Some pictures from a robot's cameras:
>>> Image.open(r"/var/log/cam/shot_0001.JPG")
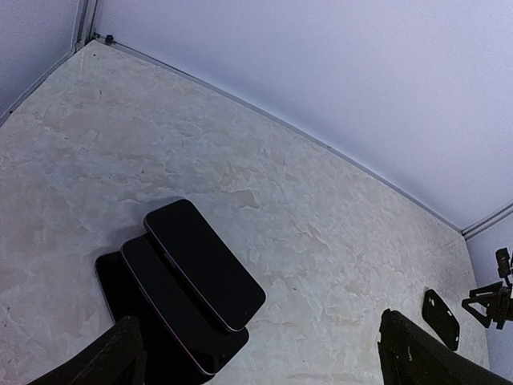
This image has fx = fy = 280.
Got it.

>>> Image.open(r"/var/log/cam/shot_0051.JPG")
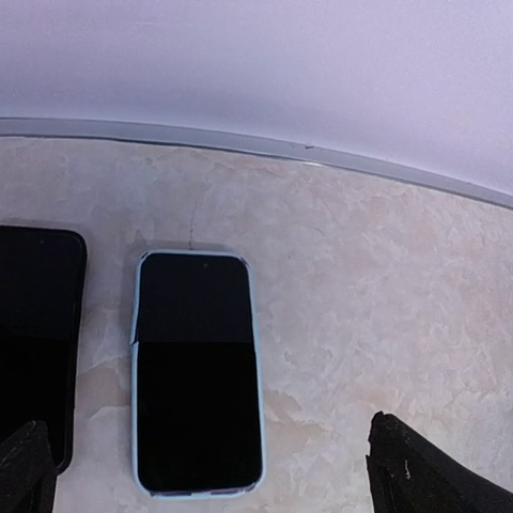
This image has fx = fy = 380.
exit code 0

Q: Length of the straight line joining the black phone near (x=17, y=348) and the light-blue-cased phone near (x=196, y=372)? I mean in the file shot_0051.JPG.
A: 105 mm
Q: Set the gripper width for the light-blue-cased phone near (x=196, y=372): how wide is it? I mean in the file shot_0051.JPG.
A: 73 mm
